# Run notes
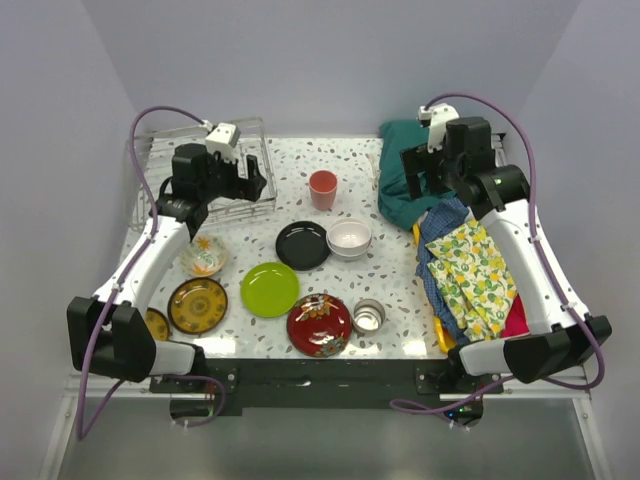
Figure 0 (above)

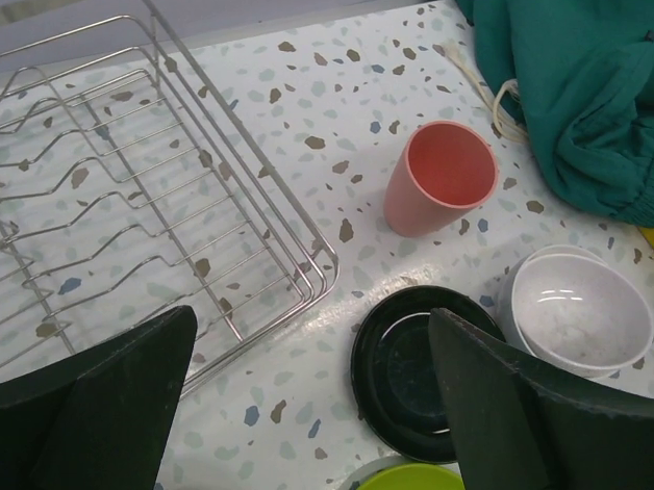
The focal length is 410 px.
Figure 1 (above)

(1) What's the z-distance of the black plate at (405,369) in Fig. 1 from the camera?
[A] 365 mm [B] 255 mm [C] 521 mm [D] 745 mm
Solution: A
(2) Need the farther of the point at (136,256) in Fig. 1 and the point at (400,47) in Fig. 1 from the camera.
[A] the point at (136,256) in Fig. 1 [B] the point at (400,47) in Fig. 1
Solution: B
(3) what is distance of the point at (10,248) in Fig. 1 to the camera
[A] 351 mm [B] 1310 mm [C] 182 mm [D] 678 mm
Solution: A
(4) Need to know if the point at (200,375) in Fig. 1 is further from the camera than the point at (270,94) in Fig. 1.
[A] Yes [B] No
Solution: B
